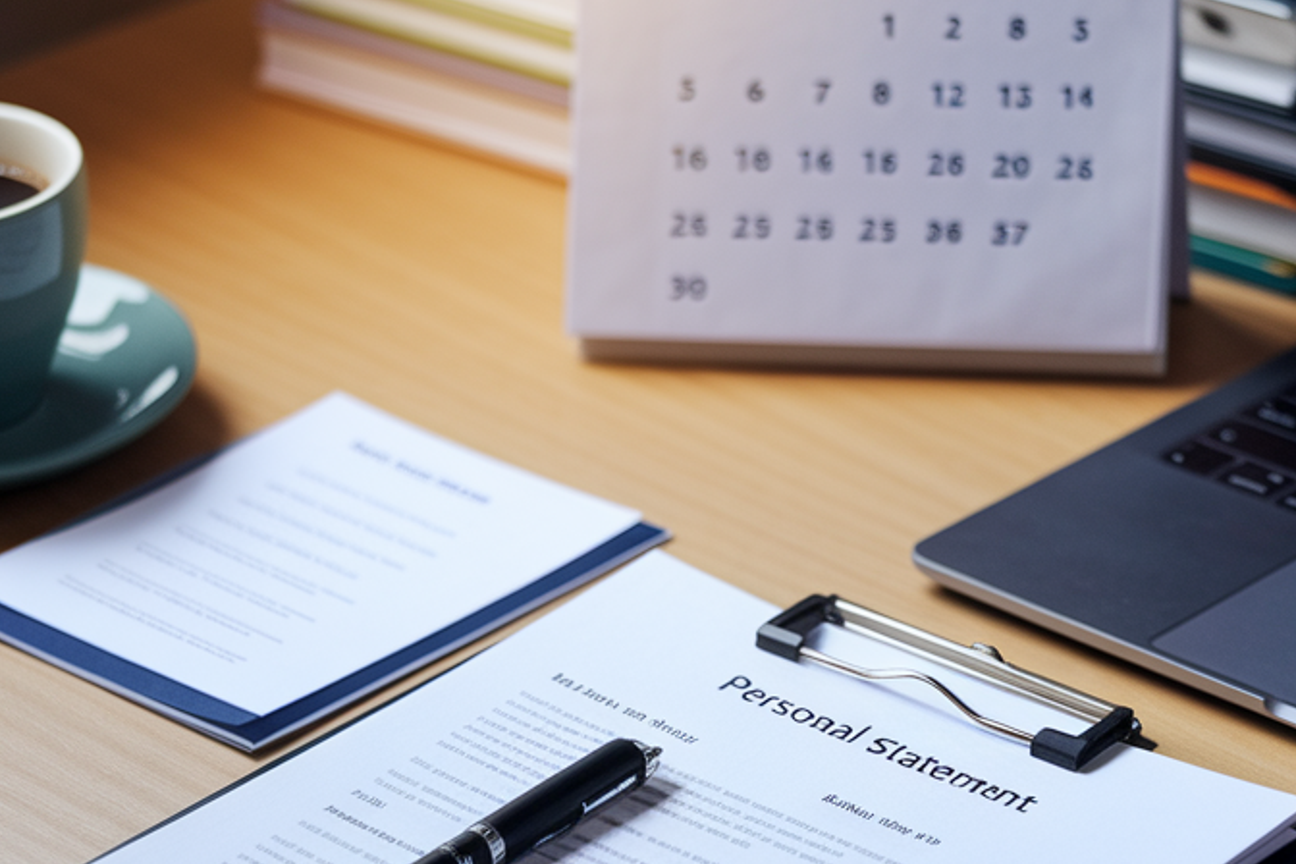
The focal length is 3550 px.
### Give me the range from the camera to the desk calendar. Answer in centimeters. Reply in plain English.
From the lens, the desk calendar is about 103 cm away.

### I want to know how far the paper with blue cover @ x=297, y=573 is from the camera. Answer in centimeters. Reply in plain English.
From the lens, the paper with blue cover @ x=297, y=573 is about 93 cm away.

